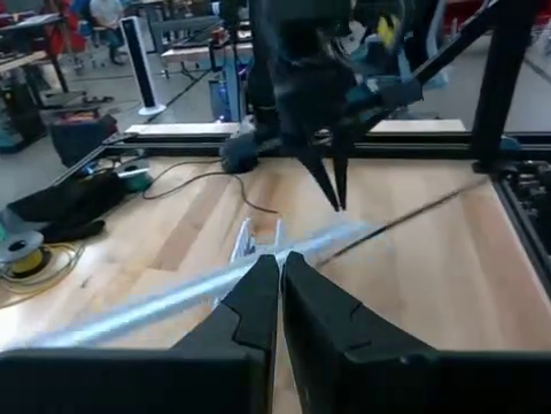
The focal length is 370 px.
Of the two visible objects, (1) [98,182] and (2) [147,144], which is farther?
(2) [147,144]

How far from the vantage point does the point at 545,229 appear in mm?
685

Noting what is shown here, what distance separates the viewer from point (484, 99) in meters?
0.588

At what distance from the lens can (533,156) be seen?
2.059ft

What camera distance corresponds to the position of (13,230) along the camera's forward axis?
0.530 m

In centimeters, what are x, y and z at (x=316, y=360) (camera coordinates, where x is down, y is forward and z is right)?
(2.9, 7.2, 0.8)

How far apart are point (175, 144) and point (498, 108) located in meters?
0.583

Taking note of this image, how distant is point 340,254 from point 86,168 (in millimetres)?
542

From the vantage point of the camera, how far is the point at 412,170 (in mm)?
639

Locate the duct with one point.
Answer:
(158, 301)

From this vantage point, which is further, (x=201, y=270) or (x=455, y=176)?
(x=455, y=176)

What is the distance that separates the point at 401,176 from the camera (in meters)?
0.628

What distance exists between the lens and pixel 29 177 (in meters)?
3.018

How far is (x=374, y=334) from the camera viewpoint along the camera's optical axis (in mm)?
64

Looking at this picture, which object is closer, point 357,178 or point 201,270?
point 201,270

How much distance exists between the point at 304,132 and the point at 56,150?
135.15 inches

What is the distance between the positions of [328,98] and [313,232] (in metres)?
0.240

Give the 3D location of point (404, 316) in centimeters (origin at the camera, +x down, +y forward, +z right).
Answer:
(11.1, 38.8, 13.0)
